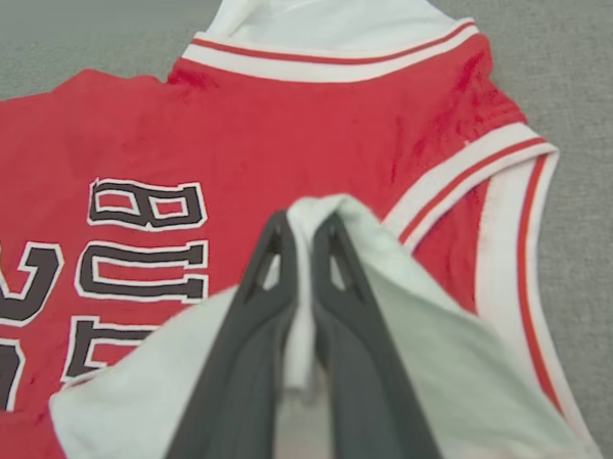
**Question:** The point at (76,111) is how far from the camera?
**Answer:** Roughly 27 cm

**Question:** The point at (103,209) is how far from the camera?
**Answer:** Roughly 24 cm

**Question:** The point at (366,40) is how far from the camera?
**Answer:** Roughly 25 cm

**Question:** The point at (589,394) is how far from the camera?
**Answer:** Roughly 16 cm

